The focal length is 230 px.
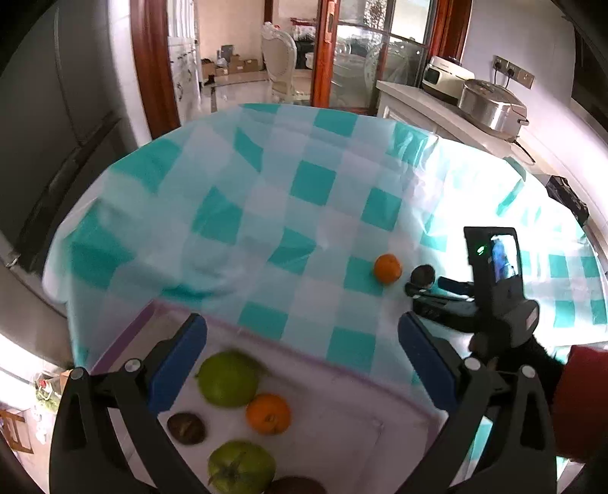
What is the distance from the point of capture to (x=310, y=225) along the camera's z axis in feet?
1.093

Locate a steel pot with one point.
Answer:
[490, 103]

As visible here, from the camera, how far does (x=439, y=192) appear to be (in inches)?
12.76

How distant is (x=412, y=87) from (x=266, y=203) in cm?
109.7

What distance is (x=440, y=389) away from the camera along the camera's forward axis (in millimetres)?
64

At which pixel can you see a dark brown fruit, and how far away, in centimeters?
(423, 274), 30.3 centimeters

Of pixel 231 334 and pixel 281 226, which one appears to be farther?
pixel 281 226

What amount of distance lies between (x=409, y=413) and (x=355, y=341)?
13.8 centimetres

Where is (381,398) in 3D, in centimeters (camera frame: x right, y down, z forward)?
(5.8, 11.0, 14.2)

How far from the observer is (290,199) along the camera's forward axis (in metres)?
0.328

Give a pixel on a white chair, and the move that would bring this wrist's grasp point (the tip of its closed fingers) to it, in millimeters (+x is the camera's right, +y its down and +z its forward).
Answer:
(281, 65), offset (-185, -1642, 1427)

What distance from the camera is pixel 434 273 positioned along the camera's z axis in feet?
0.984

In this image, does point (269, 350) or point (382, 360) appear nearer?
point (269, 350)

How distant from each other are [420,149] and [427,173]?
0.040 metres

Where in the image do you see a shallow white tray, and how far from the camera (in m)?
(342, 384), 0.156 m

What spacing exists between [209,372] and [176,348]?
134mm

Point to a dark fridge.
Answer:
[57,133]

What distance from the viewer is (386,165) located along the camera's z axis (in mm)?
316

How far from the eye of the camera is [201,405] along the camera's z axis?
19.9 centimetres

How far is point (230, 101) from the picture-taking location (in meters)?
2.676

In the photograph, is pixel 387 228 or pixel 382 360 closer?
pixel 382 360

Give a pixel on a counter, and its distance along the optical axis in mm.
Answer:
(448, 114), 648 mm

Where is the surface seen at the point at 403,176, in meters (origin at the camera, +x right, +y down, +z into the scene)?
(0.152, -0.113, 0.320)
